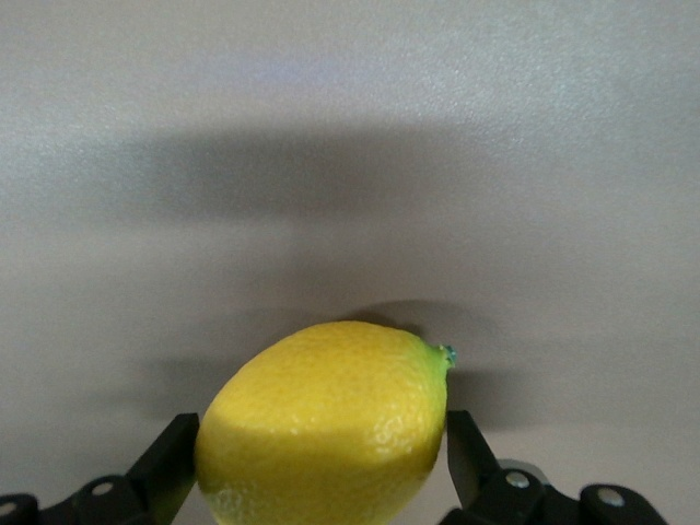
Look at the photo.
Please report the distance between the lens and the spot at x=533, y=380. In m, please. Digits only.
0.15

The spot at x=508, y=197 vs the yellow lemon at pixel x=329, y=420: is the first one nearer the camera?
No.

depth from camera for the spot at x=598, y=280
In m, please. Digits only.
0.14

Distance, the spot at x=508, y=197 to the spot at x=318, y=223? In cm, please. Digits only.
6

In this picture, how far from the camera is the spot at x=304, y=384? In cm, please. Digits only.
12

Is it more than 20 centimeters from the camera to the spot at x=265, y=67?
No.

